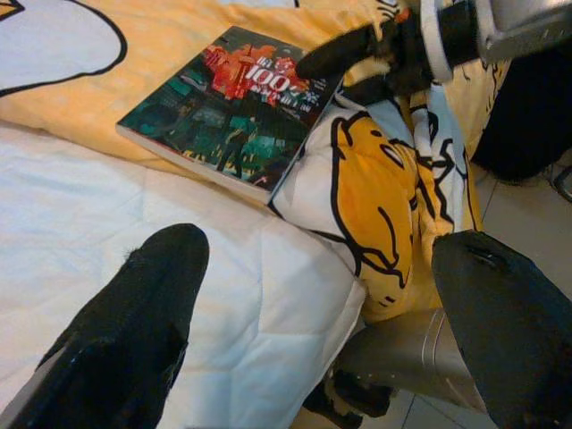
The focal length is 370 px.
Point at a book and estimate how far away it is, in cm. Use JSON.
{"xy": [232, 106], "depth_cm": 31.1}
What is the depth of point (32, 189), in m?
0.266
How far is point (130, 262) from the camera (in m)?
0.078
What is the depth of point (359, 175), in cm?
31.1
